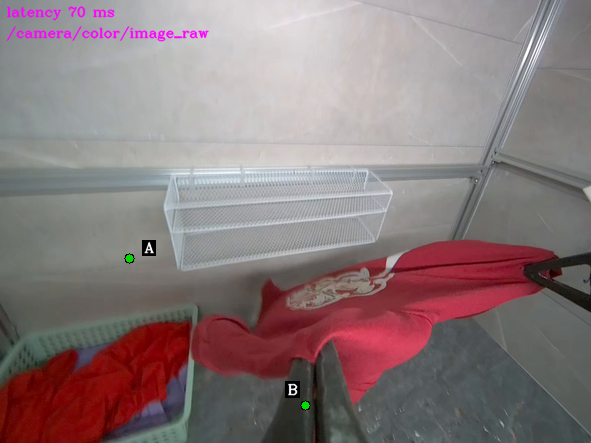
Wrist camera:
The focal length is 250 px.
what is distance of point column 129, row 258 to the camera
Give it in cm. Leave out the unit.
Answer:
56.8
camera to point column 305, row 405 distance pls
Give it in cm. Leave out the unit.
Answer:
6.5
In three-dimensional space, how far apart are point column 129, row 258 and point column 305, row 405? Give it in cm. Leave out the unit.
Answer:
61.7
